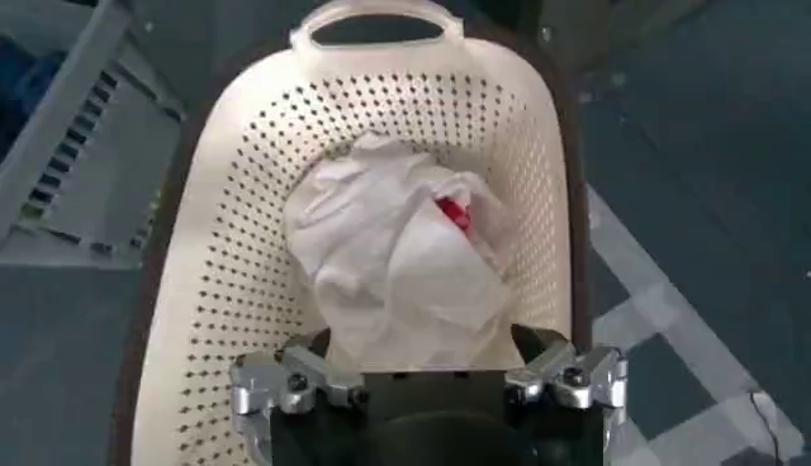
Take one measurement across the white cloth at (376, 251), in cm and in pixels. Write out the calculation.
Physical size ≈ 22.1 cm
Endpoints: (290, 251), (507, 251)
Size in the image = 507 - 290 = 217 px
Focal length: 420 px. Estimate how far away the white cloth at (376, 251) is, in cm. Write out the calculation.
Distance from the camera = focal length · physical size / size in the image = 420 · 22.1 / 217 = 42.8 cm
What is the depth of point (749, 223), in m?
0.431
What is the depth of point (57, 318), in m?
0.595
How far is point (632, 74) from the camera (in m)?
0.508
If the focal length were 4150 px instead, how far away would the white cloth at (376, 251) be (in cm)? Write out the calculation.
Distance from the camera = focal length · physical size / size in the image = 4150 · 22.1 / 217 = 422.6 cm
